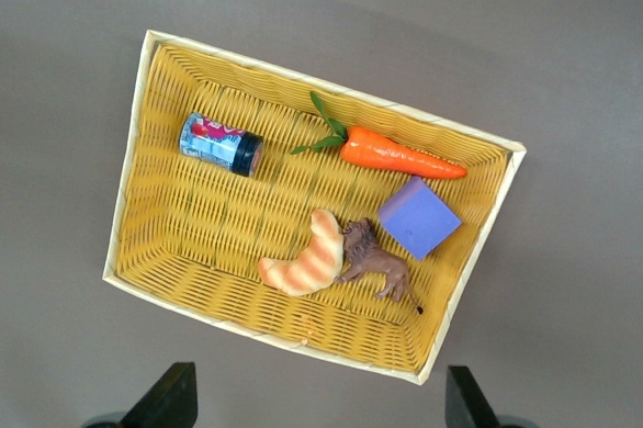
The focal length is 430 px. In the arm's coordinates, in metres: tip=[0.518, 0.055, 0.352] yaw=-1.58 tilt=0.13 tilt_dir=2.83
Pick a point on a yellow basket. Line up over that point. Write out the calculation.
Yellow basket: at (193, 226)
Where the gripper would land: (352, 201)
Gap right in the picture ≈ -0.196 m
Gap up in the picture ≈ -0.031 m
Picture right, in the arm's axes = (cos(yaw), sin(yaw)) = (cos(-1.58), sin(-1.58)) = (-0.009, -1.000)
Picture up, in the arm's axes = (-sin(yaw), cos(yaw)) = (1.000, -0.009)
Move = gap right · picture right + gap up · picture up = -0.196 · (-0.009, -1.000) + (-0.031) · (1.000, -0.009) = (-0.029, 0.196) m
New position = tip + move = (0.518, 0.055) + (-0.029, 0.196) = (0.489, 0.251) m
Distance to move = √((-0.029)² + 0.196²) = 0.198 m
Already lined up (within 0.02 m)? 0.198 ≥ 0.02, so no
